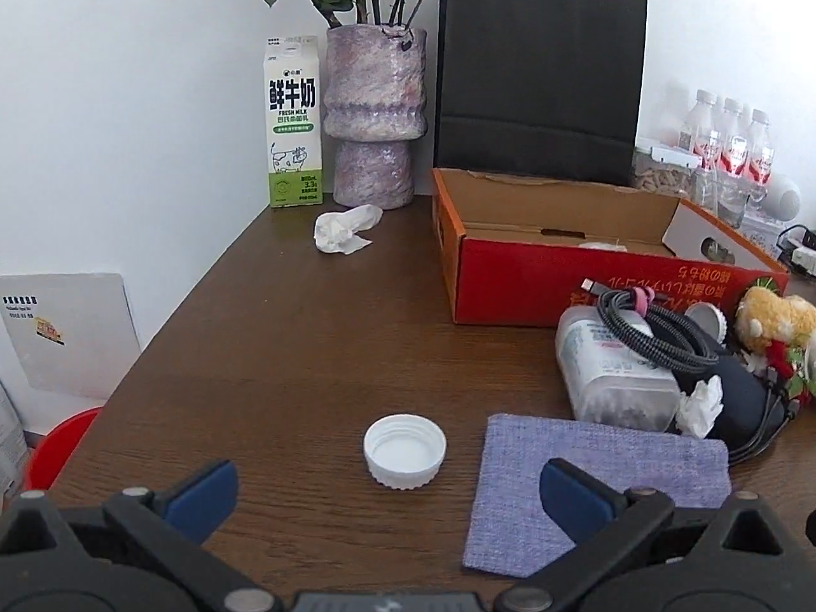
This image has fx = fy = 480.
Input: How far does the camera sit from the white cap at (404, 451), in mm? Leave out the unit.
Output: 232
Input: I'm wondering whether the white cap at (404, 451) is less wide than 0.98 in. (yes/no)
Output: No
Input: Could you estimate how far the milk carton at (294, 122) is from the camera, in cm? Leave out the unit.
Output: 55.6
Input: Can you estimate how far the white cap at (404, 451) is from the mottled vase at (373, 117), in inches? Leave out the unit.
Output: 17.1
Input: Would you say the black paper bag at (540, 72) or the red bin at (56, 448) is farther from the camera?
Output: red bin
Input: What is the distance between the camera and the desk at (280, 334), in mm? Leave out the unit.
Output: 351
